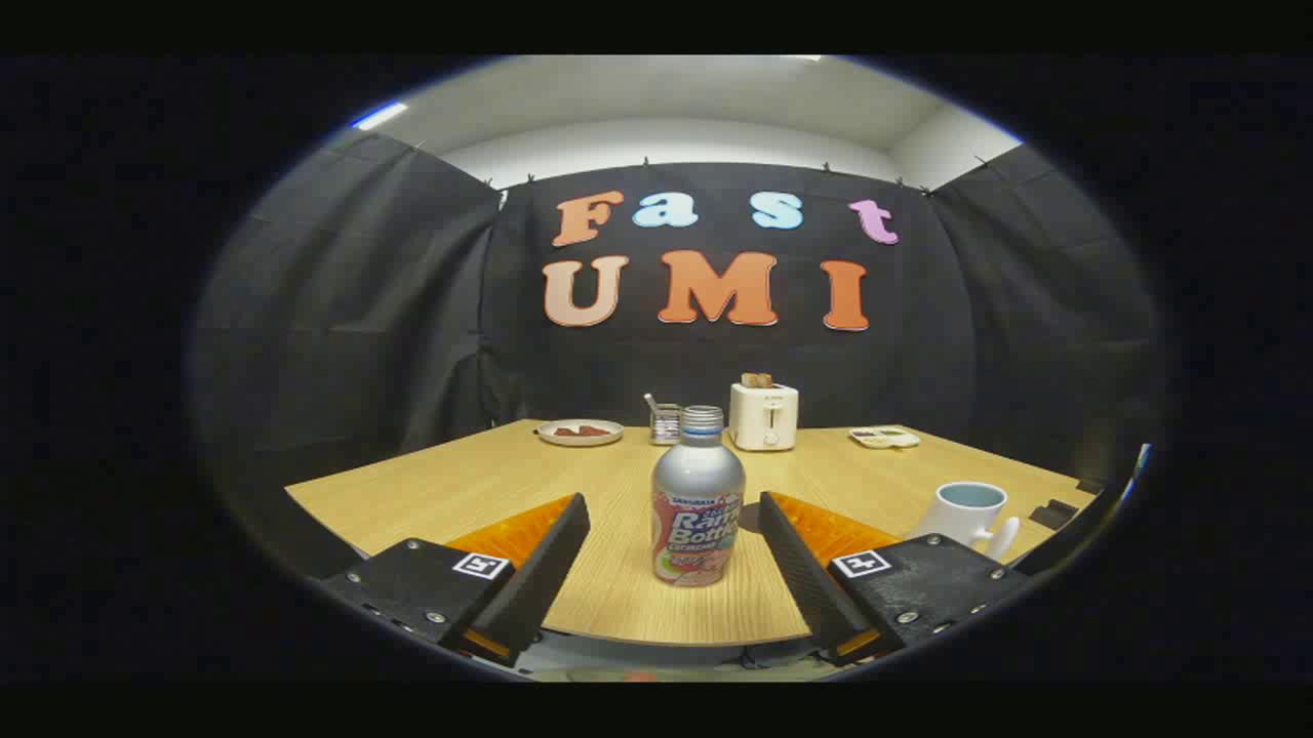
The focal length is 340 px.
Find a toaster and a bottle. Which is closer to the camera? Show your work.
Toaster: at (764, 415), depth ≈ 62.3 cm
Bottle: at (698, 499), depth ≈ 20.0 cm
Comparison: 20.0 < 62.3
Answer: bottle
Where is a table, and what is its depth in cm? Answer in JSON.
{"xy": [492, 482], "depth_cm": 43.5}
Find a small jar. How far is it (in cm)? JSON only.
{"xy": [666, 422], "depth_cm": 69.0}
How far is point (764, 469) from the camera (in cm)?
51.8
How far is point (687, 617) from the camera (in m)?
0.174
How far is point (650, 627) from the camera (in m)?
0.162
